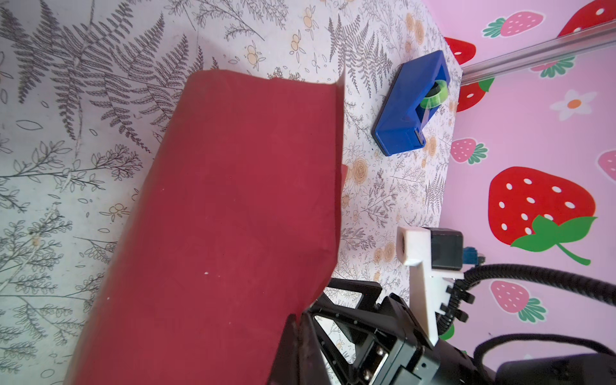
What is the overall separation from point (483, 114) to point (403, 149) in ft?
1.448

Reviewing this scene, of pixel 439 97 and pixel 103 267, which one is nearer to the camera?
pixel 103 267

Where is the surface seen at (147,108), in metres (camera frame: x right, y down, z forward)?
(-0.121, -0.071, 0.173)

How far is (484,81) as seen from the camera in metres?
0.599

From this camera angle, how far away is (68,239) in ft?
0.501

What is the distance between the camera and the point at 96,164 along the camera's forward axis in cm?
15.7

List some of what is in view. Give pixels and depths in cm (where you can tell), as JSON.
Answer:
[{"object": "green roll", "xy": [433, 95], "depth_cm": 33.7}, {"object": "tape dispenser", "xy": [411, 103], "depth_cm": 32.9}, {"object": "paper", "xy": [226, 217]}]

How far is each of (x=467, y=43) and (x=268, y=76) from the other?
0.596 metres

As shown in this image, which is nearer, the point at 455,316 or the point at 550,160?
the point at 455,316

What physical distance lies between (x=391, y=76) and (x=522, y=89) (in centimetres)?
43.3

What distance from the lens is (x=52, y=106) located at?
14.2 cm

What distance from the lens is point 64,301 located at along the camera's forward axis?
154 millimetres

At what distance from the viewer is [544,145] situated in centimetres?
49.9

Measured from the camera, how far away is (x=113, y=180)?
0.164m

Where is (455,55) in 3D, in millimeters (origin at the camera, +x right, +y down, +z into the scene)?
(424, -370, 581)

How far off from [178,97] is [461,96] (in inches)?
30.33

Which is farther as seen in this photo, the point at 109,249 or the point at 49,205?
the point at 109,249

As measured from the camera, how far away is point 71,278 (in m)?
0.155
